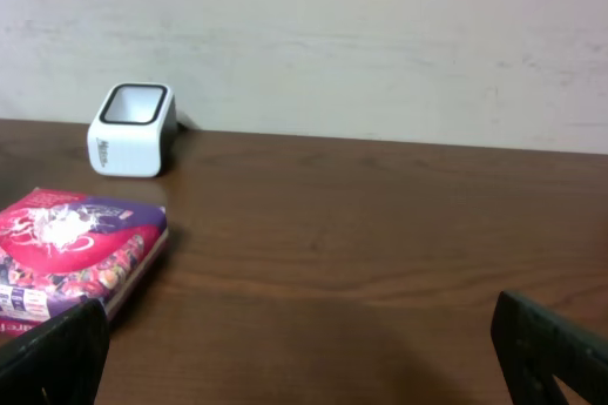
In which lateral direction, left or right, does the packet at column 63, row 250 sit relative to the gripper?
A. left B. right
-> A.
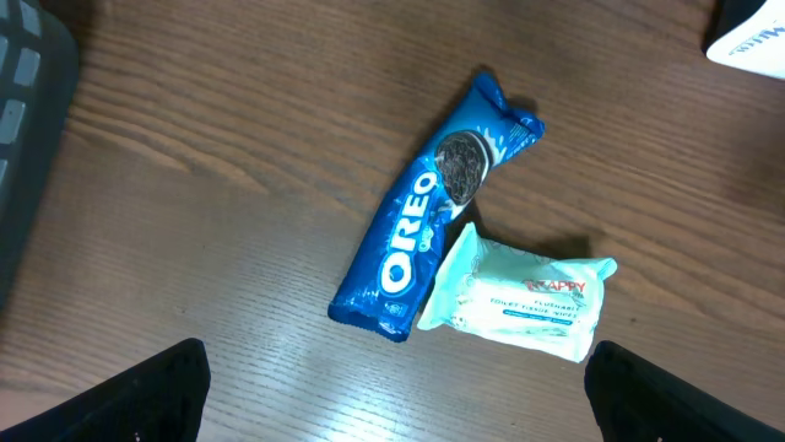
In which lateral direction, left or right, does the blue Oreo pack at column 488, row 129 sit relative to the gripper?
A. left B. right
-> B.
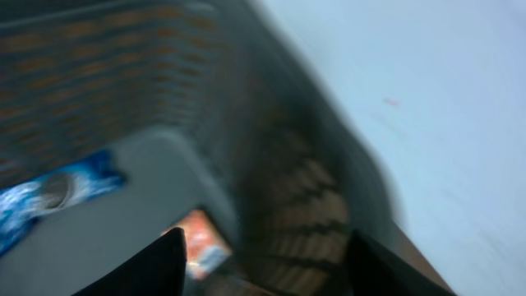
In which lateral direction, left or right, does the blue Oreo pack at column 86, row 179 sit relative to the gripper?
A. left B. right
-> A.
